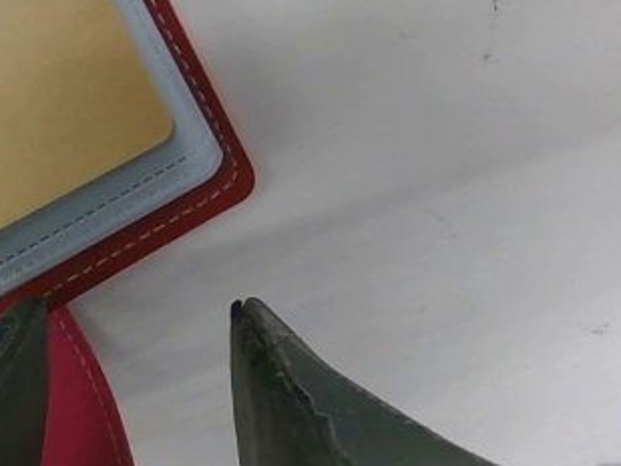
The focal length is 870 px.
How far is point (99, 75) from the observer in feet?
0.412

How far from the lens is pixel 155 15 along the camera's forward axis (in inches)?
5.49

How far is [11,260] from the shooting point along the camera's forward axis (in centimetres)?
13.1

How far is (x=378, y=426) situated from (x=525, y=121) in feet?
0.314

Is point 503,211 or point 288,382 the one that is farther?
point 503,211

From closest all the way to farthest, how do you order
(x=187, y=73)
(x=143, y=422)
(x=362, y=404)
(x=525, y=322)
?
(x=362, y=404)
(x=187, y=73)
(x=143, y=422)
(x=525, y=322)

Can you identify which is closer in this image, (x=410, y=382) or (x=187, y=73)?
(x=187, y=73)

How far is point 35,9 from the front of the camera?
0.120 meters

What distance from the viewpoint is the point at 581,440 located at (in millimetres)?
209

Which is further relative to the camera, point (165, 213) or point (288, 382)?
point (165, 213)

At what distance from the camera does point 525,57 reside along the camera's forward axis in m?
0.168

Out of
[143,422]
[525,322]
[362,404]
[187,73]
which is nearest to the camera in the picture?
[362,404]

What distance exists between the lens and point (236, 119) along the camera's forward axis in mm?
153

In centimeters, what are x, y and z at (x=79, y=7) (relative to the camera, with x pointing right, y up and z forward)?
(-3.3, 3.3, 12.2)

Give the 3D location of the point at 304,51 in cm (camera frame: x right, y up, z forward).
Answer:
(-0.2, 3.2, 15.3)

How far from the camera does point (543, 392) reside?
0.200 m

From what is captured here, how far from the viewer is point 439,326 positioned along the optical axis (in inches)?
7.24

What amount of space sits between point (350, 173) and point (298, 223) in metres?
0.013

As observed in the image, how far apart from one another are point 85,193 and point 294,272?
0.166 feet

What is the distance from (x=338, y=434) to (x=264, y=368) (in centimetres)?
2.3

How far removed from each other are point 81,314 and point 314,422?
0.256 feet

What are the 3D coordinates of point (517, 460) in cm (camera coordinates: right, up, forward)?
(4.4, -5.0, 20.5)

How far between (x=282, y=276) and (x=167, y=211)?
0.029m
